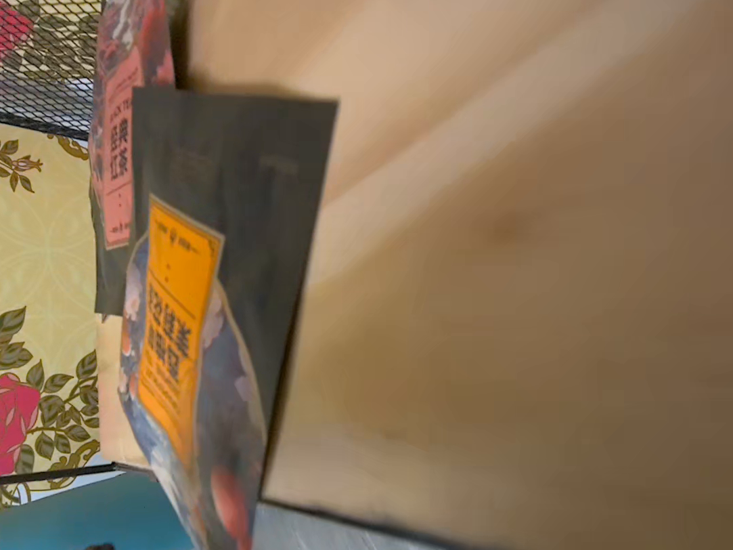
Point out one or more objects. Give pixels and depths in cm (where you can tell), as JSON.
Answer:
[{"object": "pink sachet", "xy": [122, 147]}, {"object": "blurred orange sachet", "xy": [176, 324], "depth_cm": 8.7}]

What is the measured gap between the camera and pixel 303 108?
61 millimetres

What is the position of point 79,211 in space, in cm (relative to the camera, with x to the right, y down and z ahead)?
(-43.7, -9.3, 63.0)

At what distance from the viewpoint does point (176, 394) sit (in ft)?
0.28

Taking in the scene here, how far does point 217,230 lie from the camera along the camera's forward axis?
7.5 cm

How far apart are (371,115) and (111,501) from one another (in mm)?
533

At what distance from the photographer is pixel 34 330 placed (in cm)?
56.1

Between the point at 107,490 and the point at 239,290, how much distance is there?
1.674 feet

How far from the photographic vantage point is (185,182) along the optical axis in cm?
8.3

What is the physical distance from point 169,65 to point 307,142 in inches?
2.19

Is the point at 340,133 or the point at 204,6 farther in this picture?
the point at 204,6

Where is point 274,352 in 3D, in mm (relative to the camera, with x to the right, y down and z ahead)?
(-13, 10, 64)

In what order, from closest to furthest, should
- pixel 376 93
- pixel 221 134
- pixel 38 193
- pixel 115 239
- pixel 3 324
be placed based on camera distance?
1. pixel 376 93
2. pixel 221 134
3. pixel 115 239
4. pixel 3 324
5. pixel 38 193

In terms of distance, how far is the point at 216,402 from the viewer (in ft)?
0.25

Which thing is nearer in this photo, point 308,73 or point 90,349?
point 308,73

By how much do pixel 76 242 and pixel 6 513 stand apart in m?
0.37

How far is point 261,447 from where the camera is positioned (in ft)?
0.22

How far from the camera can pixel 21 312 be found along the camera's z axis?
1.820ft
